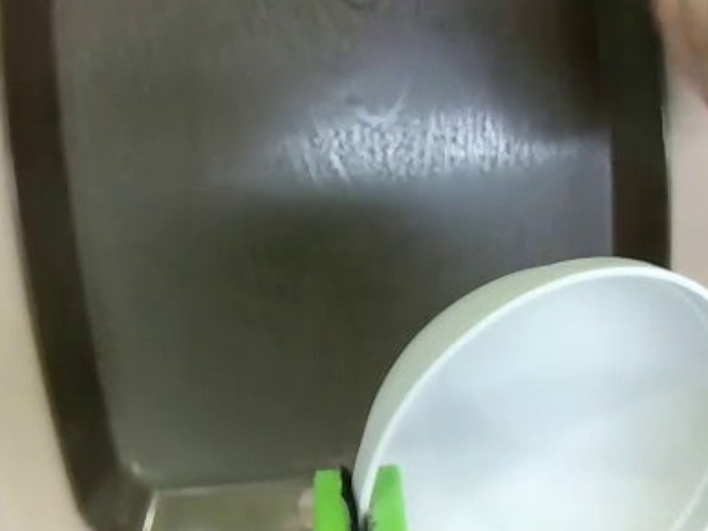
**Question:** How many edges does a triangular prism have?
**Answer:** Nine edges

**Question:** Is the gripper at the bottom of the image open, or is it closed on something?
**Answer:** Closed on an object's rim

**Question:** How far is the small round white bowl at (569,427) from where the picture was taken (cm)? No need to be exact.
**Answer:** I'd say 17 cm.

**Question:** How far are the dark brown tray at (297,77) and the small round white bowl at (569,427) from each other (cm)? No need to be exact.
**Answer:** About 18 cm apart.

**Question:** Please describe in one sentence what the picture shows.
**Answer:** A gripper with green tips holds a white bowl by its rim over a dark, rectangular tray on a pale surface.

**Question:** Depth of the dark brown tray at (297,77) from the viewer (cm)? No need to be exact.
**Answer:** Its depth is about 27 cm.

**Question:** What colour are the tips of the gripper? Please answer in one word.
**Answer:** Green

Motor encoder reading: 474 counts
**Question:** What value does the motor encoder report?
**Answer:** 474 counts

